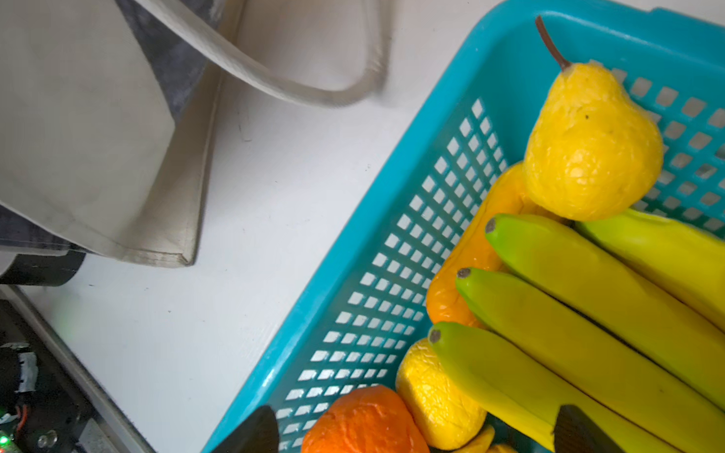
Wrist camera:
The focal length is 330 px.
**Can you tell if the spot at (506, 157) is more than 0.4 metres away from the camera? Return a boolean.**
false

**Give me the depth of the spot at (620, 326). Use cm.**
14.2 centimetres

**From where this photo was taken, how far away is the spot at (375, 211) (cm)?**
15.0 centimetres

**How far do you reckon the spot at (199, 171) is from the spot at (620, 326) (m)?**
0.363 metres

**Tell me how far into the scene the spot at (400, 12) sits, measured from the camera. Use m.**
0.292 metres

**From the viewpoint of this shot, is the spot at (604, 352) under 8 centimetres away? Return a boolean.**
false

